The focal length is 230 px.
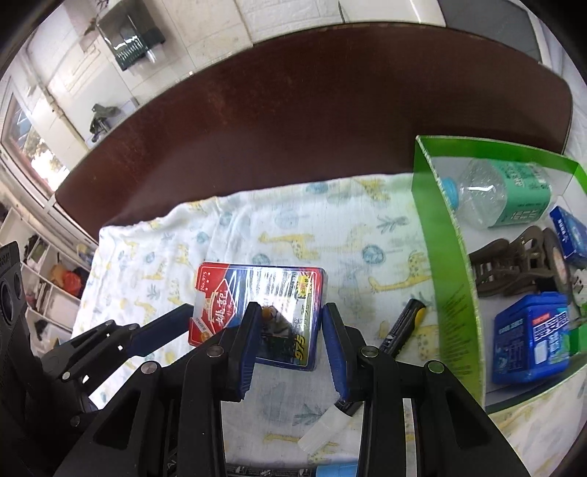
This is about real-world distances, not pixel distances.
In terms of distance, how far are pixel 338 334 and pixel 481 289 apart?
0.132 meters

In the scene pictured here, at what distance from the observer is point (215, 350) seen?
0.240ft

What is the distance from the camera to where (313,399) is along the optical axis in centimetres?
13.9

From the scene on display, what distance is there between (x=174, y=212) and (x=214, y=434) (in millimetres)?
277

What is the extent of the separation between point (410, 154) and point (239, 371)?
0.216m

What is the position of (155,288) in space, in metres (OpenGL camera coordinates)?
(-0.172, -0.047, -0.244)

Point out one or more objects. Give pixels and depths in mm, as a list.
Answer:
- giraffe-print cloth [256,228]: 241 mm
- dark brown table [312,109]: 158 mm

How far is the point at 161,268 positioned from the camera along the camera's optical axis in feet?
0.848

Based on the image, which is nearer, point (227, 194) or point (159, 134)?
point (159, 134)

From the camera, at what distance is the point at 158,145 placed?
0.620 feet

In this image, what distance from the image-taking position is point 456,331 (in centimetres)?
10.2

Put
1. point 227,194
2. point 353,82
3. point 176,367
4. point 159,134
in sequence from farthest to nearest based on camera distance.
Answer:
point 227,194
point 159,134
point 353,82
point 176,367

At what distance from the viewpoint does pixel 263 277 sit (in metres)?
0.123

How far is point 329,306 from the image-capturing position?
0.351 feet

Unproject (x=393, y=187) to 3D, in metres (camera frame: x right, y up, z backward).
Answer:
(0.103, 0.064, -0.206)

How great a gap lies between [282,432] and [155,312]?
19.1cm

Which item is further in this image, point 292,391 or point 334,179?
point 334,179

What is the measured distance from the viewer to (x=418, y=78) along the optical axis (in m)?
0.116
